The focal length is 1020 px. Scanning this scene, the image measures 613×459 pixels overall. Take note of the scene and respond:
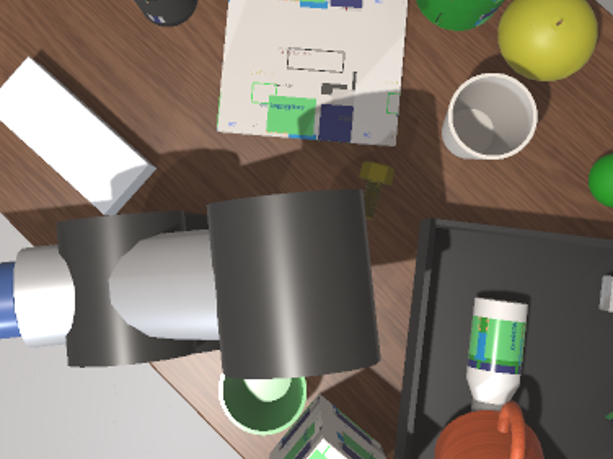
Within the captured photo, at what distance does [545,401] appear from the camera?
3.003ft

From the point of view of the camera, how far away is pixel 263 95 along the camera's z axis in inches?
35.94

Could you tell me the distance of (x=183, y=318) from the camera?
61.7 centimetres

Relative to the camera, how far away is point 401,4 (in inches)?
36.00

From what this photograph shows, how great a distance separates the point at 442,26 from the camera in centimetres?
91.3
